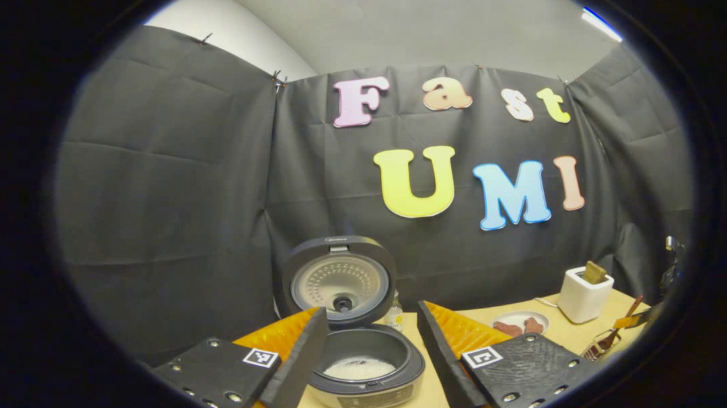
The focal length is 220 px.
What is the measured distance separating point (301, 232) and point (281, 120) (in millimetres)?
719

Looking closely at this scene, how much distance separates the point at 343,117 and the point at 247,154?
0.531 metres

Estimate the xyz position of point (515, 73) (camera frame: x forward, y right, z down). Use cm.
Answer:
(85.6, 95.3, -94.0)

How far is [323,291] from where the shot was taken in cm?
43.9

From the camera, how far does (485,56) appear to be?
1818 mm

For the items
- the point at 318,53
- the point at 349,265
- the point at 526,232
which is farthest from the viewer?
the point at 318,53

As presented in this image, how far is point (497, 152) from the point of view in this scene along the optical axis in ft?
2.716

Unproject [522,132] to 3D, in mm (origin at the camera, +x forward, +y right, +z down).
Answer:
(807, 793, -404)

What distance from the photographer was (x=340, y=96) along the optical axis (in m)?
1.047

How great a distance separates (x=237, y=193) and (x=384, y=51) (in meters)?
2.750

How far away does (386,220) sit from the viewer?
2.932 ft

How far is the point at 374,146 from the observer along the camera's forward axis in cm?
95.6

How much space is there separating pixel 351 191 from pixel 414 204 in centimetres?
28.2

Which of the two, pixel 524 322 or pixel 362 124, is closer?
pixel 524 322

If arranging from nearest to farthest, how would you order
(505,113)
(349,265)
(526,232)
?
(349,265) < (526,232) < (505,113)

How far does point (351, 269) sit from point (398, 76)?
1.166 m

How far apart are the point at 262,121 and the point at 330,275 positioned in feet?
3.399

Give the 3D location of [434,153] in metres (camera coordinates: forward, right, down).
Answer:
(0.882, 0.311, -0.251)

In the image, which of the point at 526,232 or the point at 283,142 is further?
the point at 283,142

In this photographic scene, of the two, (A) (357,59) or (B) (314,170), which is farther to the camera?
(A) (357,59)

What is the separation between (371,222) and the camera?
0.904 metres

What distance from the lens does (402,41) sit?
192.8 centimetres

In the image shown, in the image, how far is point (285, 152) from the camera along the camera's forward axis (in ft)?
3.392
